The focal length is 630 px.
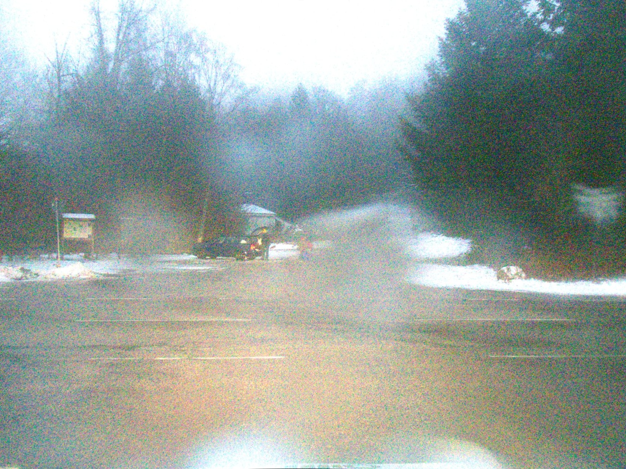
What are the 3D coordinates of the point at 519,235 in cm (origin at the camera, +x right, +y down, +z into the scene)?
(1336, 6, 4127)

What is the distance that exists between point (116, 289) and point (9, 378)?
34.9ft

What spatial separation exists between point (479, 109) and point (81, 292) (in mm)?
25267

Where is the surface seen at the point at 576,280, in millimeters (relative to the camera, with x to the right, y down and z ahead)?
(9048, 1501, 21939)

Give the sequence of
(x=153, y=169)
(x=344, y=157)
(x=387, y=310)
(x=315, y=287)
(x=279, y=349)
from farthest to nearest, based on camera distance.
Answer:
(x=344, y=157) → (x=153, y=169) → (x=315, y=287) → (x=387, y=310) → (x=279, y=349)

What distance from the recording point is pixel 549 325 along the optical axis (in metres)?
10.9

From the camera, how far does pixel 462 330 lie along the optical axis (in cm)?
1009

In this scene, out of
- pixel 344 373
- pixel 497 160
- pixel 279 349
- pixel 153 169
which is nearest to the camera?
pixel 344 373

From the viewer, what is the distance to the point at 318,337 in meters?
9.24

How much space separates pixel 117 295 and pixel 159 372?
841 cm

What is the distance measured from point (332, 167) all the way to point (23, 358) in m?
61.9

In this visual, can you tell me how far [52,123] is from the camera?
93.9 feet

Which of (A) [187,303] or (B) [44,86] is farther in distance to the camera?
(B) [44,86]

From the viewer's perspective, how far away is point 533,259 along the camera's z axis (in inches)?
920

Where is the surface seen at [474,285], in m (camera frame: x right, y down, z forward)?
(5.29, 1.61, 20.83)

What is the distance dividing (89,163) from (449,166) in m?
20.9

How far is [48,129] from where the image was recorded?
97.9ft

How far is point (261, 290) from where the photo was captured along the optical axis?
1687cm

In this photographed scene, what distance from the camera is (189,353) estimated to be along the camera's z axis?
26.0ft

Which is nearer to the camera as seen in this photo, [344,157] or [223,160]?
[223,160]

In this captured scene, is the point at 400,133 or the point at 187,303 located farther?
the point at 400,133

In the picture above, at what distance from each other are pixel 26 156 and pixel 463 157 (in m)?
22.1

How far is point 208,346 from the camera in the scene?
27.8ft
